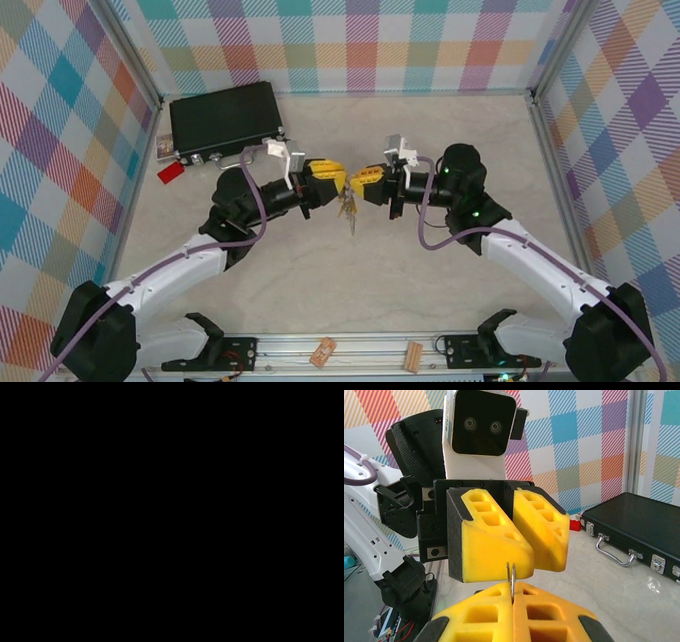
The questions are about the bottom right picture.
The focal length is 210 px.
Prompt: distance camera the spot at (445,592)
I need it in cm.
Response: 53.7 cm

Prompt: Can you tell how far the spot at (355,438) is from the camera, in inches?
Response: 23.2 in

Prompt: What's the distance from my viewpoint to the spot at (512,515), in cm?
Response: 15.2 cm

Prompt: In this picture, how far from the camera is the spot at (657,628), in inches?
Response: 14.2 in

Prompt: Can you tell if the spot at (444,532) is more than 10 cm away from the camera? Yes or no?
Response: Yes

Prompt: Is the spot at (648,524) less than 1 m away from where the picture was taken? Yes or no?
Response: Yes

